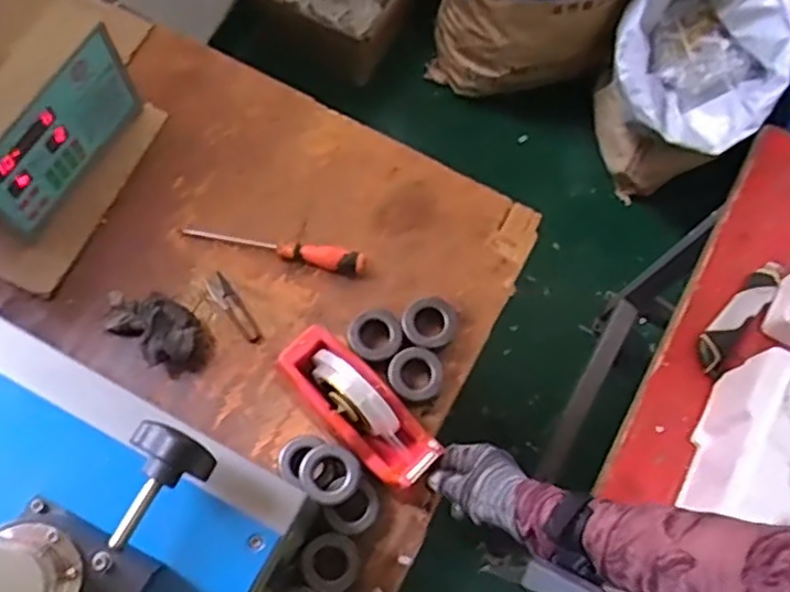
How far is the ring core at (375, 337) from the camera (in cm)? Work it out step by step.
Edge pixels: (346, 337), (403, 337)
True span across the line of sight ≈ 6.5 cm
Apparent span = 403 - 346 = 57 px
Focal length ≈ 710 px
Distance = focal length · true span / apparent span = 710 · 6.5 / 57 = 81.0 cm
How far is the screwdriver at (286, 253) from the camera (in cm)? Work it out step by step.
Edge pixels: (184, 228), (363, 271)
True span across the line of sight ≈ 21.9 cm
Apparent span = √((363 - 184)² + (271 - 228)²) = 184 px
Distance = focal length · true span / apparent span = 710 · 21.9 / 184 = 84.5 cm
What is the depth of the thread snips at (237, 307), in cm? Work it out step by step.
Edge pixels: (208, 276), (261, 342)
True span across the line of sight ≈ 9.9 cm
Apparent span = √((261 - 208)² + (342 - 276)²) = 85 px
Distance = focal length · true span / apparent span = 710 · 9.9 / 85 = 82.7 cm
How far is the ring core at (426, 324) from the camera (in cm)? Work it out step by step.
Edge pixels: (401, 324), (458, 324)
True span across the line of sight ≈ 6.6 cm
Apparent span = 458 - 401 = 57 px
Distance = focal length · true span / apparent span = 710 · 6.6 / 57 = 82.2 cm
